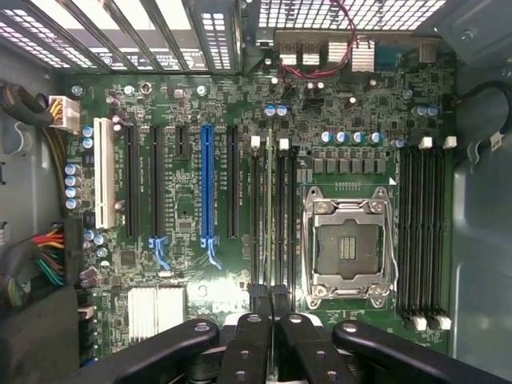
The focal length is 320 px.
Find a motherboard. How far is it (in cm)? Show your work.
Location: (214, 187)
Endpoints: (69, 210), (450, 204)
Size in pixels = √((450 − 69)² + (210 − 204)²) = 381 px
Physical size ≈ 32.0 cm
Depth = focal length × physical size / size in pixels = 320 × 32.0 / 381 = 26.9 cm
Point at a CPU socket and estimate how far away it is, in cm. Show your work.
Location: (347, 254)
Endpoints: (347, 198), (350, 297)
Size in pixels = √((350 − 347)² + (297 − 198)²) = 99 px
Physical size ≈ 8.4 cm
Depth = focal length × physical size / size in pixels = 320 × 8.4 / 99 = 27.2 cm
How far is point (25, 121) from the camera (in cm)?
20.0
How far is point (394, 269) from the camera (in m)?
0.262
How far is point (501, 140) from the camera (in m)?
0.219
